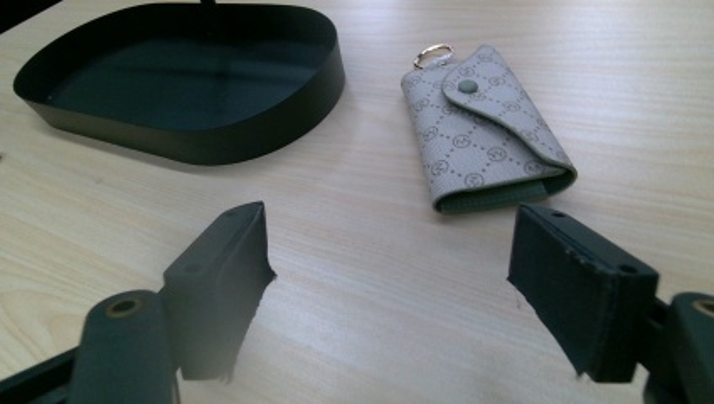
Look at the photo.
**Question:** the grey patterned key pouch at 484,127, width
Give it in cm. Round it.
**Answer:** That'd be about 6 cm.

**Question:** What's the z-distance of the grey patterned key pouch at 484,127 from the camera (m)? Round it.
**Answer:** Somewhere near 0.18 m.

